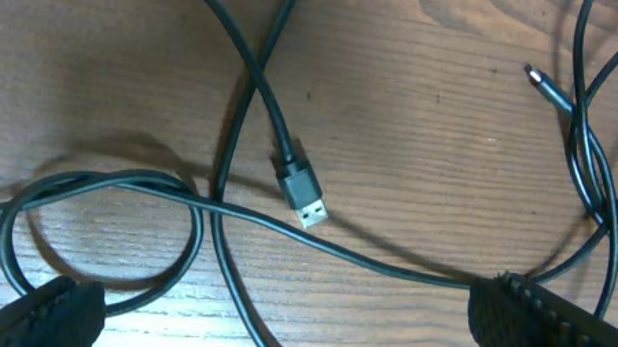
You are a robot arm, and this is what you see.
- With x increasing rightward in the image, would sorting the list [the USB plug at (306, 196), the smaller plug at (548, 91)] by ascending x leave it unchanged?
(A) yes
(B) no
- A
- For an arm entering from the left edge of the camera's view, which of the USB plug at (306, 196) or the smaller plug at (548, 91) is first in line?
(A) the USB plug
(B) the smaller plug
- A
